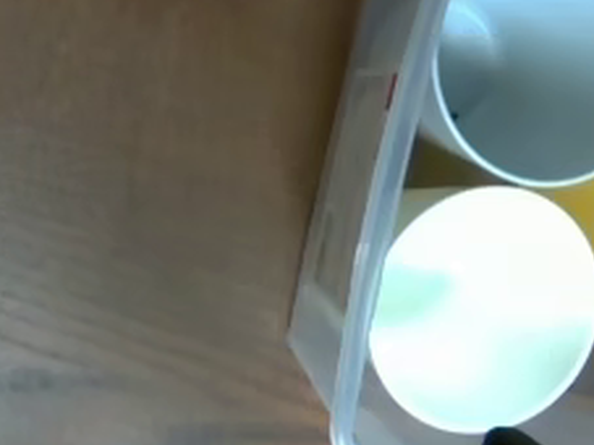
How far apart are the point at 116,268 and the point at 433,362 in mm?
128

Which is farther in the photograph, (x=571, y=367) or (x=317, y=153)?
(x=317, y=153)

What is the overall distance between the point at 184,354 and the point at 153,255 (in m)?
0.043

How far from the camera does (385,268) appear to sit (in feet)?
0.871

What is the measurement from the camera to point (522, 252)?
0.277 m

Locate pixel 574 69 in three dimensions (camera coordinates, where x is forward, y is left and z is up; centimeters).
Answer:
(30.9, -9.5, 5.4)

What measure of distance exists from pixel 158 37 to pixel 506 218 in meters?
0.144

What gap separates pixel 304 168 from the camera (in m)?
0.345

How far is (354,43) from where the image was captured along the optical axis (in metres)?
0.341

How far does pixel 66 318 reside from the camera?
0.327 m

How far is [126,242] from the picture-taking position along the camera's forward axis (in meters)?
0.329

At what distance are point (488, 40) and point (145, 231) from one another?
0.513ft

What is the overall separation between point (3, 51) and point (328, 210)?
0.136 m

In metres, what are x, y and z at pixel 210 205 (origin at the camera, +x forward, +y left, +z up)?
(0.336, 0.035, 0.007)

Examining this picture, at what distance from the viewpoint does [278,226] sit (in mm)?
345

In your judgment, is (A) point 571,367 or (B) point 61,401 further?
(B) point 61,401

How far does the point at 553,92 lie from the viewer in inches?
12.53

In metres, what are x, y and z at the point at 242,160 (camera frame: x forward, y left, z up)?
(0.337, 0.023, 0.025)

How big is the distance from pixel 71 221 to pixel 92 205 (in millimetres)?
10

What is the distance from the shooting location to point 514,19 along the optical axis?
33.0 cm
